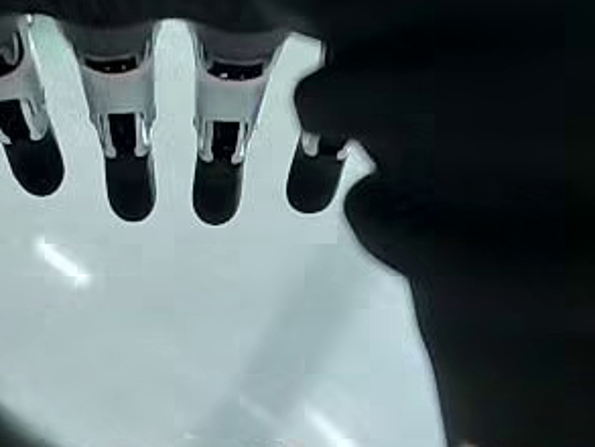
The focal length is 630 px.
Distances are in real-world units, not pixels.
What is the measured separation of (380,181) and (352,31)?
0.013 metres

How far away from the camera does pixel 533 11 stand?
0.051 meters

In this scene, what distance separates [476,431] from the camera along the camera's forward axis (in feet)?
0.212

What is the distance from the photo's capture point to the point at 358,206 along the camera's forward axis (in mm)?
65

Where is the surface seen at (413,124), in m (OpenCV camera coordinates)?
(0.009, -0.008, 0.057)

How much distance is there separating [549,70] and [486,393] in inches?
1.13

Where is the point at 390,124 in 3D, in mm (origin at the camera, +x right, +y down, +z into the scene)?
(8, -8, 58)

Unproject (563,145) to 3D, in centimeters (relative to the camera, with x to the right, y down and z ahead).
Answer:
(1.9, -0.5, 5.3)

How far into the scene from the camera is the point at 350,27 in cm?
5.9

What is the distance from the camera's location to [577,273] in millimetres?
54

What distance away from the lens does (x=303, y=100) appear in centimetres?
6.6

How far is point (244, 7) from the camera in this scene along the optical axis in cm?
8.3

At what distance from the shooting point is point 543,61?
52mm

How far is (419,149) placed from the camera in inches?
2.28
